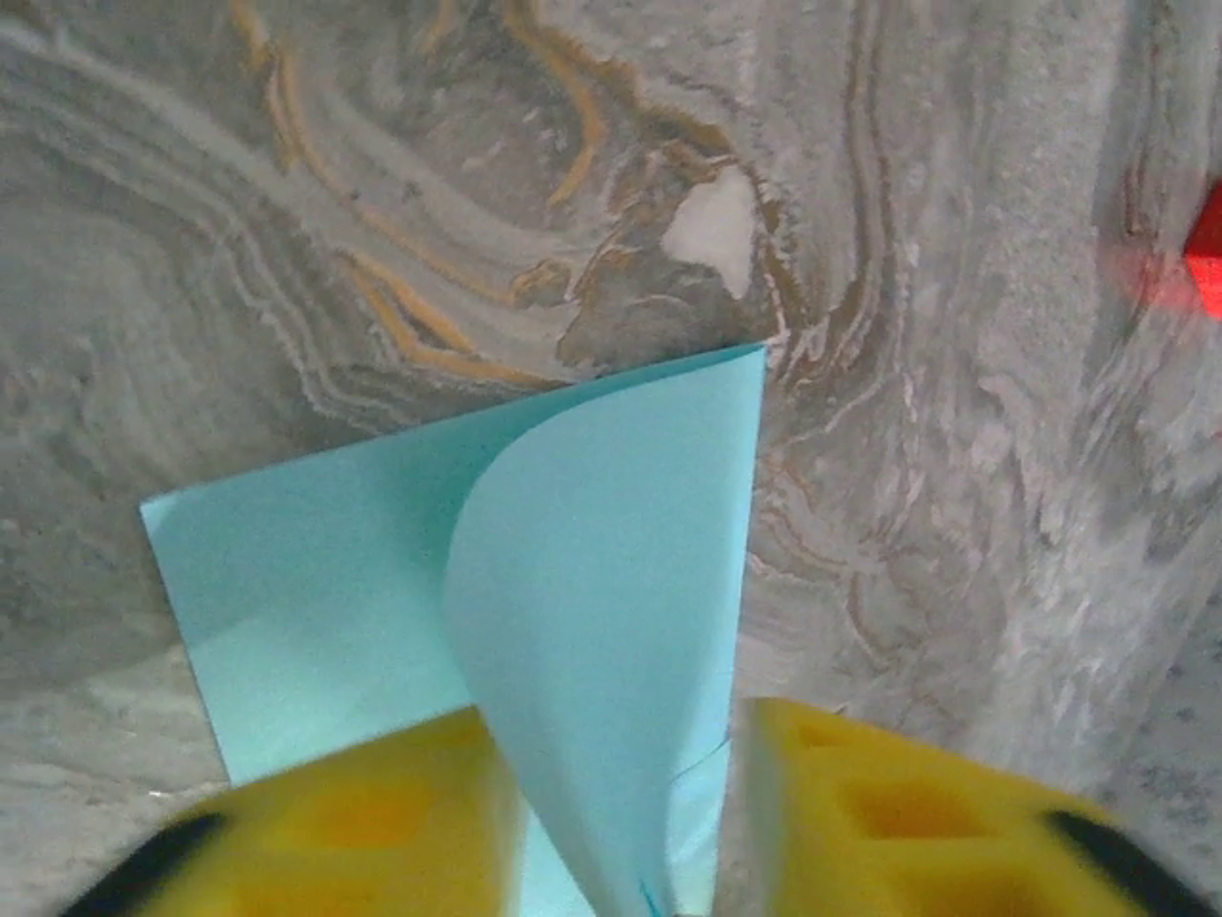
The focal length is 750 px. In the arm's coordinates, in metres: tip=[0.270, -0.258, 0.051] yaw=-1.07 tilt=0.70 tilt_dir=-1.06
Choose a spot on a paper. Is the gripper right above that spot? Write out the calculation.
Paper: pixel (527, 558)
Where the gripper would land: (495, 618)
Offset right in the picture ~ 0.007 m
Offset up in the picture ~ 0.008 m
Picture right, in the arm's axes = (cos(yaw), sin(yaw)) = (cos(-1.07), sin(-1.07)) = (0.480, -0.877)
Picture up, in the arm's axes = (-sin(yaw), cos(yaw)) = (0.877, 0.480)
Move = offset right * picture right + offset up * picture up = 0.007 * (0.480, -0.877) + 0.008 * (0.877, 0.480) = (0.010, -0.002) m
Goal = tip + move = (0.270, -0.258) + (0.010, -0.002) = (0.280, -0.260) m
Distance to move = sqrt(0.010**2 + (-0.002)**2) = 0.010 m
Lined up (within 0.02 m)? 0.010 < 0.02, so yes
